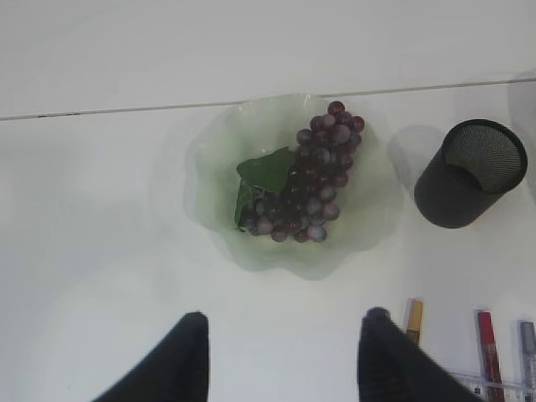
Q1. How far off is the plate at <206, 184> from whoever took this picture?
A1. 52.1 cm

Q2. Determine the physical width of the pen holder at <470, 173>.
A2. 8.0 cm

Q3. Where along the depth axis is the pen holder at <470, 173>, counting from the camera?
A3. 57.2 cm

